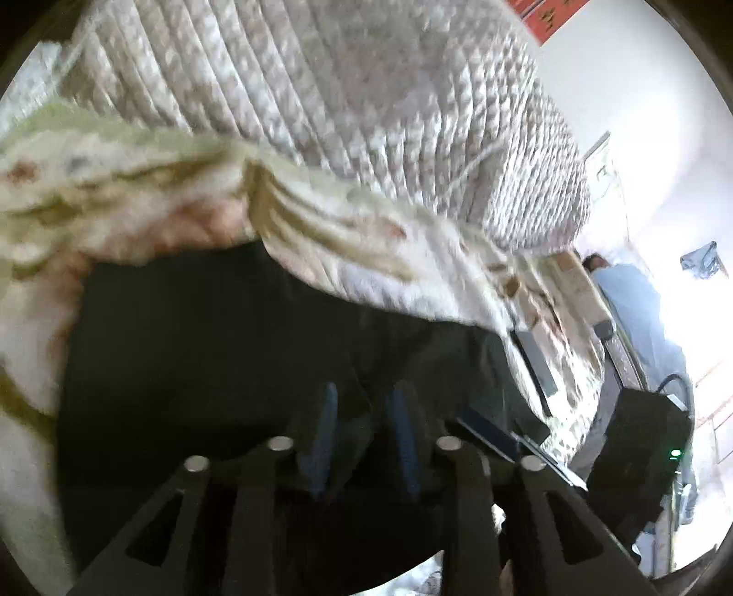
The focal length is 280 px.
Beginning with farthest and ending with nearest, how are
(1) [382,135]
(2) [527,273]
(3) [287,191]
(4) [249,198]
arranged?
(2) [527,273]
(1) [382,135]
(3) [287,191]
(4) [249,198]

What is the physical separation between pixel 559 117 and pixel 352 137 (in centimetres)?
54.3

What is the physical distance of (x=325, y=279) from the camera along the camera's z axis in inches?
10.19

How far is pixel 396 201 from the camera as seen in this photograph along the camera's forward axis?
1.532 ft

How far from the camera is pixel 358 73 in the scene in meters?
0.314

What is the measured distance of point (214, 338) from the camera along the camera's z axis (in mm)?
151

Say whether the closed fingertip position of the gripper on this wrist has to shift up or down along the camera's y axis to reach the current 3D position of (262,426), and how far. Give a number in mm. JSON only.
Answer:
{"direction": "down", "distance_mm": 27}

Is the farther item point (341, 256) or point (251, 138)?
point (251, 138)

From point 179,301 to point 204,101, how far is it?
334 millimetres

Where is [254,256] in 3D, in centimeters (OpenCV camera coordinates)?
(-7.5, -4.0, 18.2)

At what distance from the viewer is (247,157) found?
287mm

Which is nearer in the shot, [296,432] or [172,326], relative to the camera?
[296,432]

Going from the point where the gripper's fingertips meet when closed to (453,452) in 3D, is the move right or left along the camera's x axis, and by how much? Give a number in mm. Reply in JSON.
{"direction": "right", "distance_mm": 28}

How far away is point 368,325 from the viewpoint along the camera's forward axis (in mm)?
235

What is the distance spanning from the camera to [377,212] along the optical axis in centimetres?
40.4

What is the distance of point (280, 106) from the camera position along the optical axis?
321 mm

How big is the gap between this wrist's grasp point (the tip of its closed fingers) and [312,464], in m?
0.062

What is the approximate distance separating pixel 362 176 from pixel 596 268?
139.5 cm

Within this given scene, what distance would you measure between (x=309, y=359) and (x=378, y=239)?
22.6 cm

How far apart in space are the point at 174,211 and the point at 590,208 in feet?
3.886

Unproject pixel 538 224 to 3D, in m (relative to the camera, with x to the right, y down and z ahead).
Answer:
(0.562, -0.286, 0.738)

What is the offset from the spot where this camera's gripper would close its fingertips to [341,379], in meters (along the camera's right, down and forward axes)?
(-0.014, 0.010, 0.058)

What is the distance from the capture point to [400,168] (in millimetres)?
487

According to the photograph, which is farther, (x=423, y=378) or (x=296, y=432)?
(x=423, y=378)

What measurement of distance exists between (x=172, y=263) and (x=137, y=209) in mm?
91

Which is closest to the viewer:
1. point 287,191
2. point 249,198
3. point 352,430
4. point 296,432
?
point 296,432

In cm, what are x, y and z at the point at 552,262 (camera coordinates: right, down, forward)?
(67.2, -18.6, 81.7)
